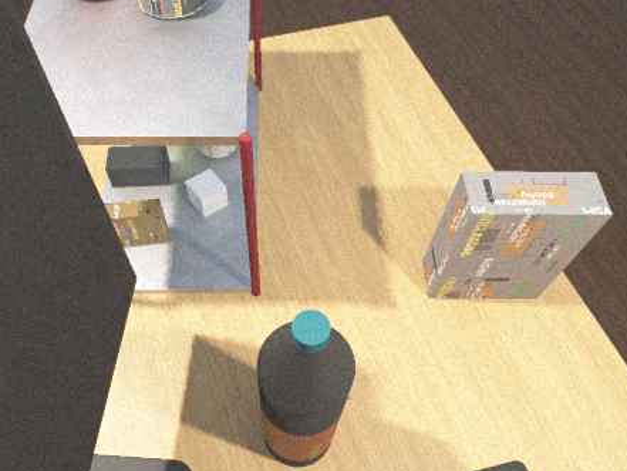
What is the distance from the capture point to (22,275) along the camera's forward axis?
0.354m

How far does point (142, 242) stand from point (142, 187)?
111 mm

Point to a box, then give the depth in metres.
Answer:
(138, 221), 0.739 metres

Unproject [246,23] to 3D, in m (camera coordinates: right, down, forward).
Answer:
(-0.076, -0.237, 0.609)

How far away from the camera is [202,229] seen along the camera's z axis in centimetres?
80.6

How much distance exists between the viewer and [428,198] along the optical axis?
882 millimetres

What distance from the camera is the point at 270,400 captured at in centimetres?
44.8

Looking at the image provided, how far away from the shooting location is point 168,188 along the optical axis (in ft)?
2.783

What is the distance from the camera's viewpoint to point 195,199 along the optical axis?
0.808 m

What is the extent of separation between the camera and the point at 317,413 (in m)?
0.441

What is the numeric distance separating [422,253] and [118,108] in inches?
19.30

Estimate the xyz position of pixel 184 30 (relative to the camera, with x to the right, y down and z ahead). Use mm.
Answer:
(-143, -225, 596)

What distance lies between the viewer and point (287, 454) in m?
0.577
